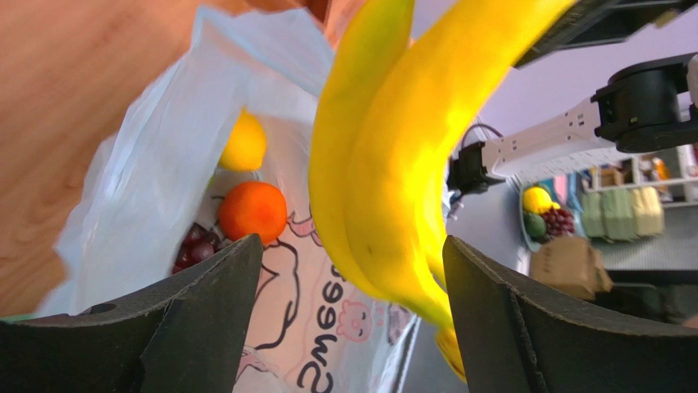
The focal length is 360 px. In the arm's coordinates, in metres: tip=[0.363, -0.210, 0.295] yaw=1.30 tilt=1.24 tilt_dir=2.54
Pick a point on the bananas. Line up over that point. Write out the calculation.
Bananas: at (393, 164)
Going straight down, the gripper lands at: (153, 265)
Error right in the picture ≈ 0.002 m
Error up in the picture ≈ 0.032 m
Picture right, in the arm's axes = (cos(yaw), sin(yaw)) = (cos(1.30), sin(1.30)) = (0.267, 0.964)
Picture up, in the arm's axes = (-sin(yaw), cos(yaw)) = (-0.964, 0.267)
Move = error right × picture right + error up × picture up = 0.002 × (0.267, 0.964) + 0.032 × (-0.964, 0.267) = (-0.030, 0.010) m
New position = tip + move = (0.363, -0.210) + (-0.030, 0.010) = (0.333, -0.200) m
Distance to move = √((-0.030)² + 0.010²) = 0.032 m
Lined up to begin with (within 0.02 m)? 0.032 ≥ 0.02, so no
